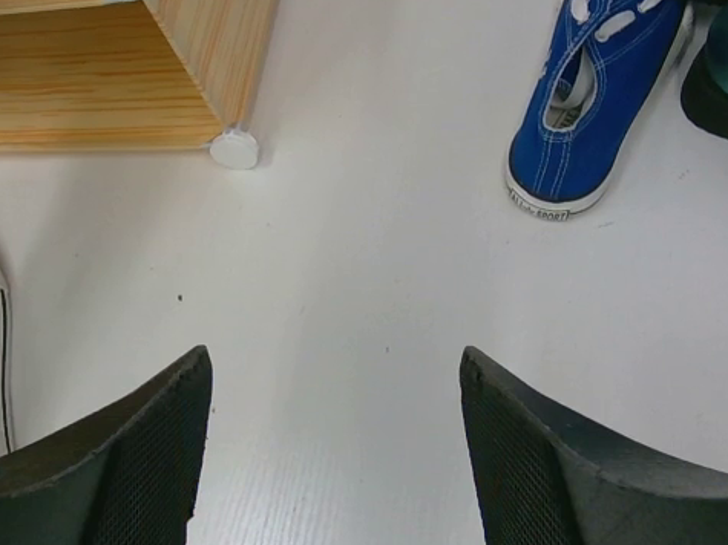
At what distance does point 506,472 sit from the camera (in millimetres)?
108

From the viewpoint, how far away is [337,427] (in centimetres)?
36.7

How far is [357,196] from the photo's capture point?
434 mm

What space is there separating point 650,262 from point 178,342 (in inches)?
12.34

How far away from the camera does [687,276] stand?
372 millimetres

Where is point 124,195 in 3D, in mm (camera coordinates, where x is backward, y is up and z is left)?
(-470, 62, 191)

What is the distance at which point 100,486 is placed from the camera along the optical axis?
79mm

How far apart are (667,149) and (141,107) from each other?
39.7cm

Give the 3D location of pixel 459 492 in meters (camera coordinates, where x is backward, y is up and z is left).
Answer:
(-0.341, -0.125, -0.054)

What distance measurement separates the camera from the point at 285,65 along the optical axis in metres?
0.498

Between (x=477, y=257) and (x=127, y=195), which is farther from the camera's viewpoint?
(x=127, y=195)

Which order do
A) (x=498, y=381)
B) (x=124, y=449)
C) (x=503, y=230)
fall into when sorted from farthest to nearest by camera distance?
(x=503, y=230), (x=498, y=381), (x=124, y=449)

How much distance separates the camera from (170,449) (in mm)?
111

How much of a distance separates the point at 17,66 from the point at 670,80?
54.5cm

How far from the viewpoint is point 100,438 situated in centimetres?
8.9

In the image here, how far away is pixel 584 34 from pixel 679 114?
0.102 meters

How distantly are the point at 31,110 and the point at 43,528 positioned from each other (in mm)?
535

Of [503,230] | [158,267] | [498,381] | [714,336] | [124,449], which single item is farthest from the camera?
[158,267]

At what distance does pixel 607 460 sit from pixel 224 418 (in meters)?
0.331

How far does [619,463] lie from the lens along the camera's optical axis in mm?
79

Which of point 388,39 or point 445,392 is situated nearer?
point 445,392

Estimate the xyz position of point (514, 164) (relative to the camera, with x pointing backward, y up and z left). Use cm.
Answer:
(-38.6, 6.9, -9.6)

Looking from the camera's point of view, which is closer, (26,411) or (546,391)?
(546,391)
